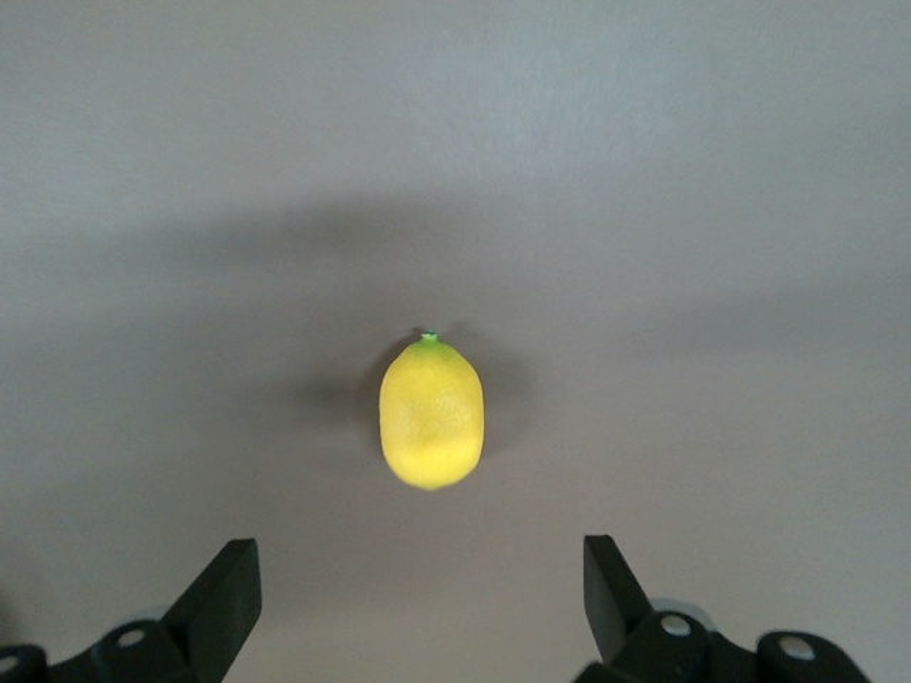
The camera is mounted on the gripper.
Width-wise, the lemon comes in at 5.7 cm.
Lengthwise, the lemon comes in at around 9.1 cm.
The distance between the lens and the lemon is 29.0 cm.
